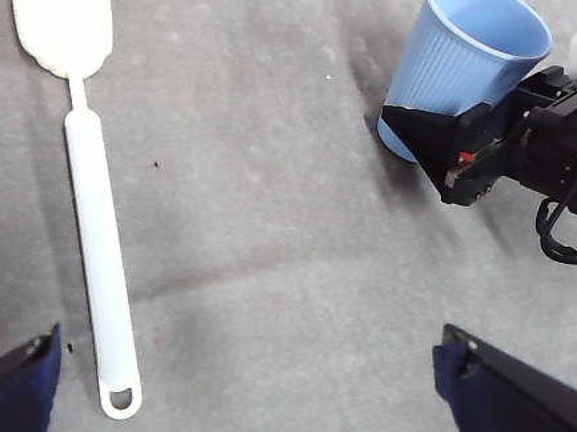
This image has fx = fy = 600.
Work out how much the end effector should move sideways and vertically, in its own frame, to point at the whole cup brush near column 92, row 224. left 0.082 metres, then down 0.037 metres
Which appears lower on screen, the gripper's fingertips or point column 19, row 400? point column 19, row 400
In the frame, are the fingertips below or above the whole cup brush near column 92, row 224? below
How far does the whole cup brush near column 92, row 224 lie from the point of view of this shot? 0.311 metres
